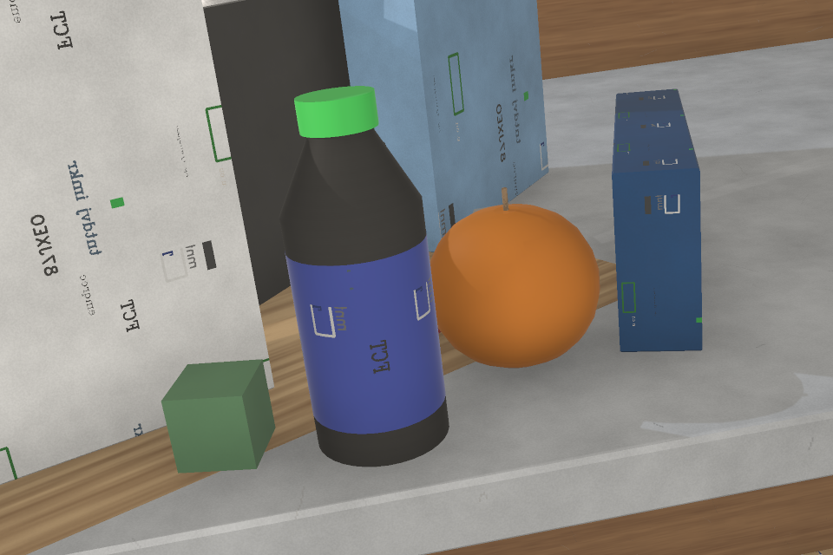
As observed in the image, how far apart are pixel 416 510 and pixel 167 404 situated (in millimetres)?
107

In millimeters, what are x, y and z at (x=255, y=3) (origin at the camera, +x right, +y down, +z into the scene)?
(-91, -155, 537)

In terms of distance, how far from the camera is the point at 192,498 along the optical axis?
36.9 centimetres

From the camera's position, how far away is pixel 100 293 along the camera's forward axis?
397 millimetres

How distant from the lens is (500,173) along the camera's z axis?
2.230ft

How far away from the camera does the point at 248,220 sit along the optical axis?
1.785ft

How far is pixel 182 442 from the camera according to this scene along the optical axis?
0.382 meters

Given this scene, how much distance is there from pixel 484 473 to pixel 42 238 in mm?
198

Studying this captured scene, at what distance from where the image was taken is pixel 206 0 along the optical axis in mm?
669

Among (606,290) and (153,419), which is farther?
(606,290)

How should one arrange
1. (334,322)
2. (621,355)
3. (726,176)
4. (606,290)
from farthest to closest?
(726,176)
(606,290)
(621,355)
(334,322)

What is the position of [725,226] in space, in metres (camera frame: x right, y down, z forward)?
(0.193, -0.032, 0.593)

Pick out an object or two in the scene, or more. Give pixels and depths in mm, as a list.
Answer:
- box (656, 225): 419 mm
- cube (219, 416): 376 mm

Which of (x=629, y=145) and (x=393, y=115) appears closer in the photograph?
(x=629, y=145)

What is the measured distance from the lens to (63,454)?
40.6 cm

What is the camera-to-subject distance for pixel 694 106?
94.0cm

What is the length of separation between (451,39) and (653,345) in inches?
10.15

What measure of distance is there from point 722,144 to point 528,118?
181 mm
